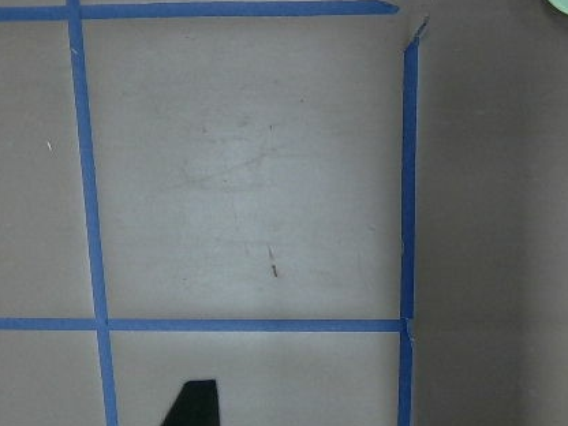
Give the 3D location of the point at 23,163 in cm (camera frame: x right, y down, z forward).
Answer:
(-19.4, -3.8, 50.1)

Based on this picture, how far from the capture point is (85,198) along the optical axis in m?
0.502

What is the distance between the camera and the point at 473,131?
448 mm

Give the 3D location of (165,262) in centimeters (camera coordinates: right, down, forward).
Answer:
(-9.0, 3.8, 50.6)

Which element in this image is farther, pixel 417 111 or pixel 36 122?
pixel 36 122

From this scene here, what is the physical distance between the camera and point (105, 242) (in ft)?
1.668

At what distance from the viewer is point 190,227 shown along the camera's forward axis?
0.496 metres

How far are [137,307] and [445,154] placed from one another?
0.267 meters

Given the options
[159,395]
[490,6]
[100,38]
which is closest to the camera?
[490,6]

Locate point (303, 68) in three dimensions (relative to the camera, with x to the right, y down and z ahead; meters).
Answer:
(0.014, -0.103, 0.454)

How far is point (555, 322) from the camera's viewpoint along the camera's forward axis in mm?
475

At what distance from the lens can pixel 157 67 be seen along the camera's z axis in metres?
0.469

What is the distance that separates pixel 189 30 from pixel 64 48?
0.302ft

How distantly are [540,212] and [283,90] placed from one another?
20.9 centimetres

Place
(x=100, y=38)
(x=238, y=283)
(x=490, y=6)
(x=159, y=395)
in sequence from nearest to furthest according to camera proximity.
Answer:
1. (x=490, y=6)
2. (x=100, y=38)
3. (x=238, y=283)
4. (x=159, y=395)

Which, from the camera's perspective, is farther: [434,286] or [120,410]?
[120,410]

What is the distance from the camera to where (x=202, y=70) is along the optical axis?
464 mm

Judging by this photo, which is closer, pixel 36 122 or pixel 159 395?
pixel 36 122

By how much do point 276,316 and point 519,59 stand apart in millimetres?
264

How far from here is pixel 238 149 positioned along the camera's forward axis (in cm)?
47.5

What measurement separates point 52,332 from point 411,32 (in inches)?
14.32

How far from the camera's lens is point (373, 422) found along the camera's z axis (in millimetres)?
516

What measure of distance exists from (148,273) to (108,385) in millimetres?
104
